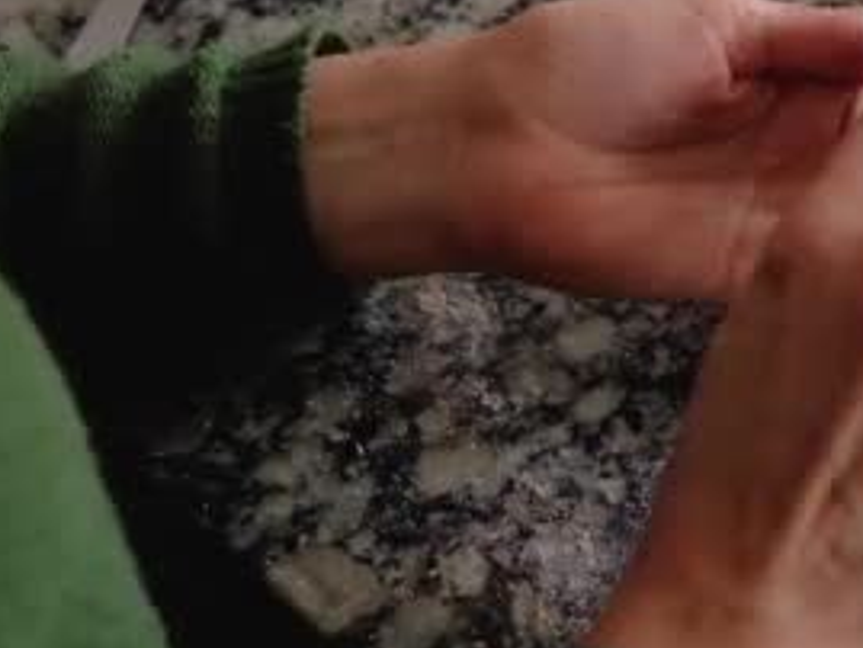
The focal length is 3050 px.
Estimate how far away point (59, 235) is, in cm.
77.7
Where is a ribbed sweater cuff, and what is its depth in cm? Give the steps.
Location: (274, 178)
Edges: (267, 49), (283, 315)
Size in pixels = √((283 − 267)² + (315 − 49)²) = 266 px
Real size ≈ 6.9 cm
Distance from the camera = focal length × real size ÷ size in pixels = 3050 × 6.9 ÷ 266 = 79.1 cm
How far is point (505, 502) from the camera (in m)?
0.782
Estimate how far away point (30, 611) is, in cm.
61.0
